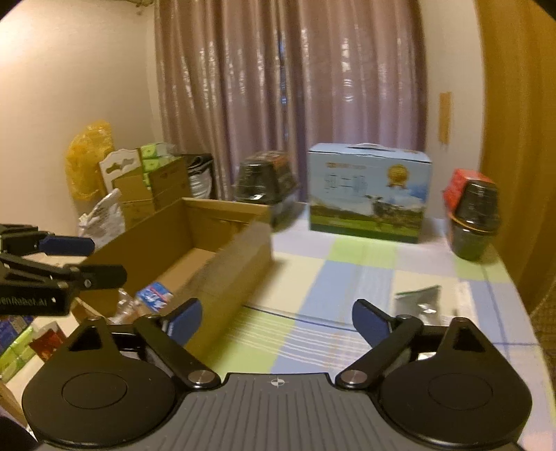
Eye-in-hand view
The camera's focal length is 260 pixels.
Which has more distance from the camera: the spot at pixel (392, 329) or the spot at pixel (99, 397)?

The spot at pixel (392, 329) lies farther out.

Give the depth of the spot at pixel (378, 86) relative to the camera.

The camera is 47 inches from the spot at pixel (378, 86).

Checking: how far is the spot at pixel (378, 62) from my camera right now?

It's 44 inches away.

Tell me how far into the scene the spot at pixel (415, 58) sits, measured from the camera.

Its depth is about 40 inches.

